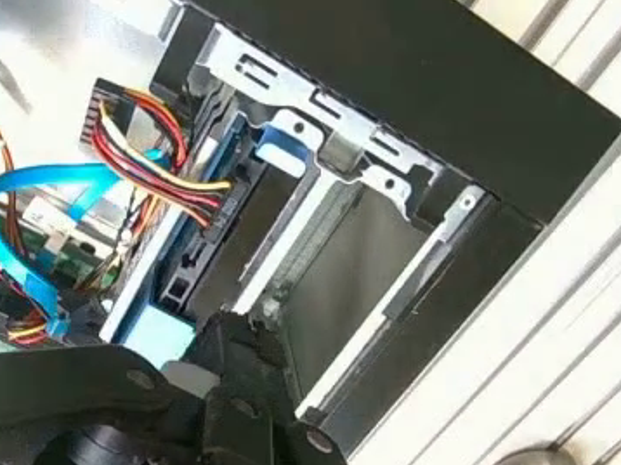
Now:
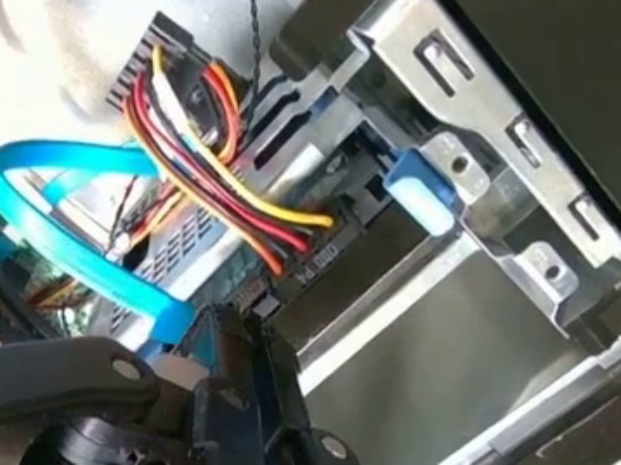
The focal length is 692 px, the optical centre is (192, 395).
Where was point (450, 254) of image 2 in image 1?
[316, 187]
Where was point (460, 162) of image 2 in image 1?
[298, 126]
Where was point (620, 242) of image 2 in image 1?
[416, 153]
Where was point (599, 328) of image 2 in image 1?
[429, 216]
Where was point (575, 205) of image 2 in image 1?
[374, 136]
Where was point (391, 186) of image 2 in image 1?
[259, 151]
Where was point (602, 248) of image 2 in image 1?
[405, 160]
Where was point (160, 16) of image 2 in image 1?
[99, 80]
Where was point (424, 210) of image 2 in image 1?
[284, 162]
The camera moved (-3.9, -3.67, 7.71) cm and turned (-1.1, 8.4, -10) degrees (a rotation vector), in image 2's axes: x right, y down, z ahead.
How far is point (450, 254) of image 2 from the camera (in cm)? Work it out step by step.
Same point in image 1: (316, 187)
Lens distortion: small
Corrected for the turn = (316, 187) rotated by (1.1, -8.4, 10) degrees = (249, 192)
Parallax in x = 249 − 450 = -201 px
Pixels from centre = 249 − 192 = 57 px
Depth = (focal length × move right − pixels from centre × move ahead) / parallax = (692 × (-3.9) − 57 × 7.71) / (-201) = (-2698.8 − 439.47) / (-201) = -3138.27 / (-201) = 15.6 cm
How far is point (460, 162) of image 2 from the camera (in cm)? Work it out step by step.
Same point in image 1: (298, 126)
Lens distortion: small
Corrected for the turn = (298, 126) rotated by (1.1, -8.4, 10) degrees = (242, 129)
Parallax in x = 242 − 460 = -218 px
Pixels from centre = 242 − 192 = 50 px
Depth = (focal length × move right − pixels from centre × move ahead) / parallax = (692 × (-3.9) − 50 × 7.71) / (-218) = (-2698.8 − 385.5) / (-218) = -3084.3 / (-218) = 14.1 cm
